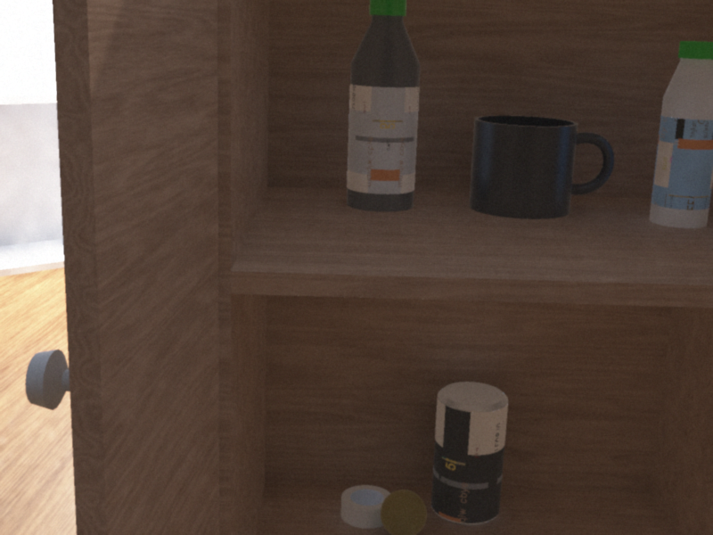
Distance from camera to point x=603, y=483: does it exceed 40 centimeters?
Yes
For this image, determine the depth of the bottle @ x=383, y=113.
78 centimeters
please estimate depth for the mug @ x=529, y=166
78 centimeters
